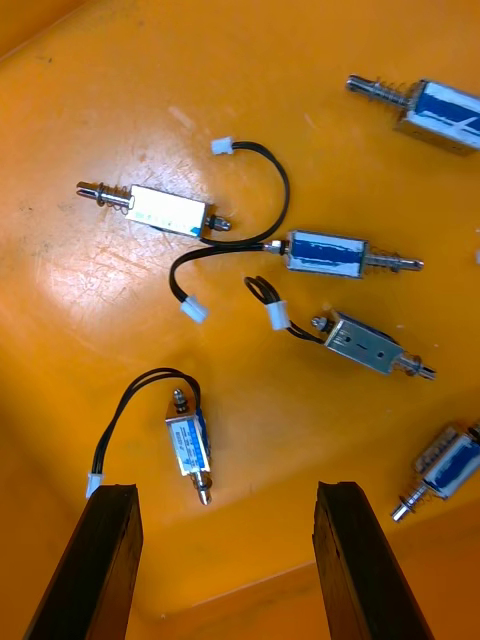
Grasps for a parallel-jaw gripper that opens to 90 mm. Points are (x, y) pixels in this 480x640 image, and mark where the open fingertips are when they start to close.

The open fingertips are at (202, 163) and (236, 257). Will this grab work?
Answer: No

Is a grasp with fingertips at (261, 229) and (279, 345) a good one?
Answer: Yes

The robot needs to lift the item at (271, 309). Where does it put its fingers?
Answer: [[258, 231], [271, 345]]

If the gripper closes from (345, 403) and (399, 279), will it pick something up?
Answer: Yes

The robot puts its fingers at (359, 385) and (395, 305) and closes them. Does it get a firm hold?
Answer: Yes

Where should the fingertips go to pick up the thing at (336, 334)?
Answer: [[326, 374], [377, 295]]

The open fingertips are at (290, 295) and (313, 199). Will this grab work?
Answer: No

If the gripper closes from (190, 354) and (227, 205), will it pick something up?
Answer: Yes

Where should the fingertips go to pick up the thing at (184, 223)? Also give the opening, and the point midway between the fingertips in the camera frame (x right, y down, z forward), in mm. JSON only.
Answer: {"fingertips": [[178, 337], [212, 151]], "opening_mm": 72, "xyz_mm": [-14, -23, 151]}

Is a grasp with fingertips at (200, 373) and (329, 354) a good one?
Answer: No

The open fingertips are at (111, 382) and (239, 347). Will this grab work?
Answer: No

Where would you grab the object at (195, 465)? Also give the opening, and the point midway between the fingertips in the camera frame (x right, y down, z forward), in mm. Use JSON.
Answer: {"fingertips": [[154, 434], [230, 420]], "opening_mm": 37, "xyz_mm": [-18, 54, 182]}

